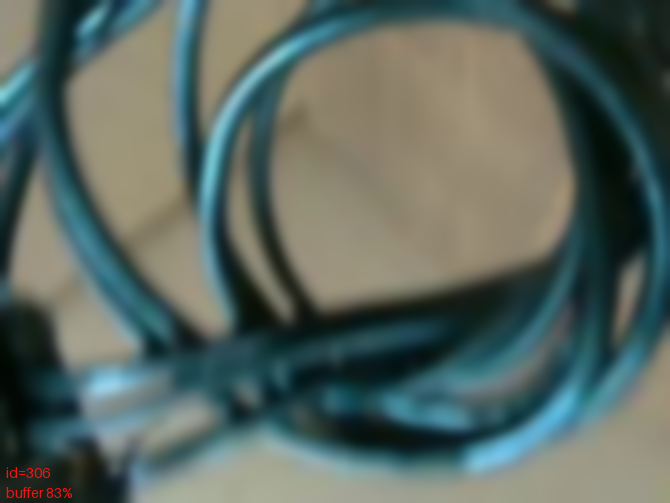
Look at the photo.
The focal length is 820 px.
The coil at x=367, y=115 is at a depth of thirty-seven inches.
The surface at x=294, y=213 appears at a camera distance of forty-five inches.
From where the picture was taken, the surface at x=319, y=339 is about five inches away.
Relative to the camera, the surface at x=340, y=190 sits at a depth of forty-five inches.
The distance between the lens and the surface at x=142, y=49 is thirty-one inches.
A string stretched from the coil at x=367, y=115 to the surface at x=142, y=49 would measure ten inches.
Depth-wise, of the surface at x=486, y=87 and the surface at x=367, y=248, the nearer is the surface at x=486, y=87.
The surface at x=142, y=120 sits thirty-five inches from the camera.
